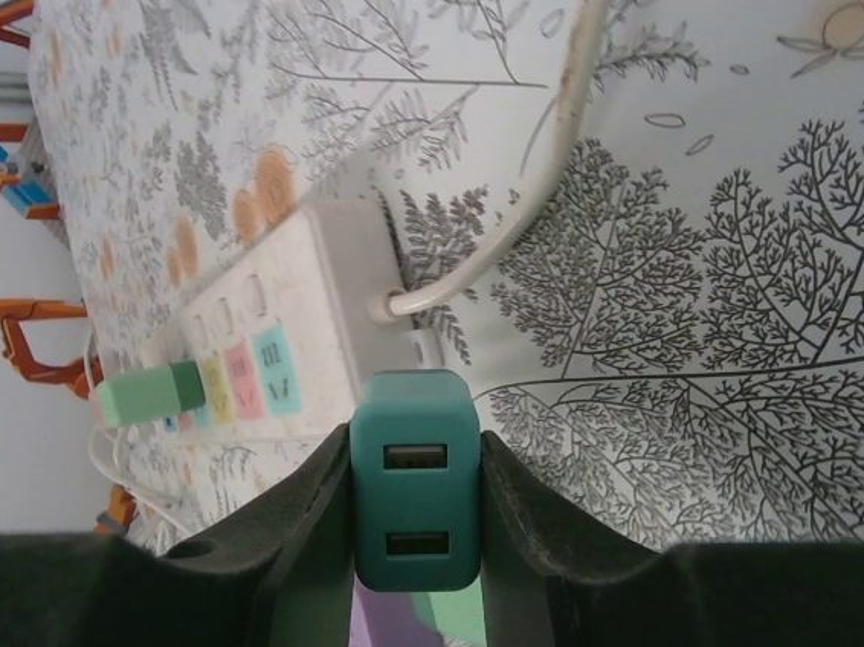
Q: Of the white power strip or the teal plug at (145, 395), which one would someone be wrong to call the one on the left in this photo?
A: the white power strip
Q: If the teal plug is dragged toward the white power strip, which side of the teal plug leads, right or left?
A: right
